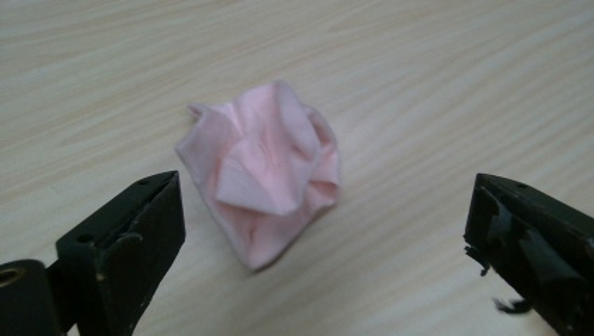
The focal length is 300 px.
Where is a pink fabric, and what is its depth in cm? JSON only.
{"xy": [258, 151], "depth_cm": 15.2}
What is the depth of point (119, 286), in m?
0.062
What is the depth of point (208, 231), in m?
0.153
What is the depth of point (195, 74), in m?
0.188
